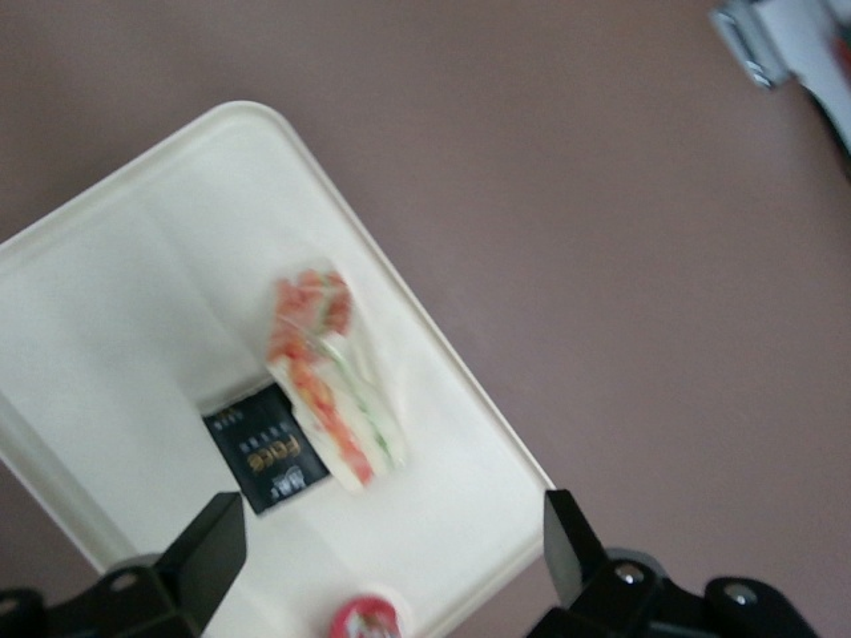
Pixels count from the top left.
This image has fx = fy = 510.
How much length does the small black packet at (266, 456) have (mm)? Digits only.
70
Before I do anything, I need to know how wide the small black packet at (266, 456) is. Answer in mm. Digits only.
48
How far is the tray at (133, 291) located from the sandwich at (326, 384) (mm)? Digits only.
141
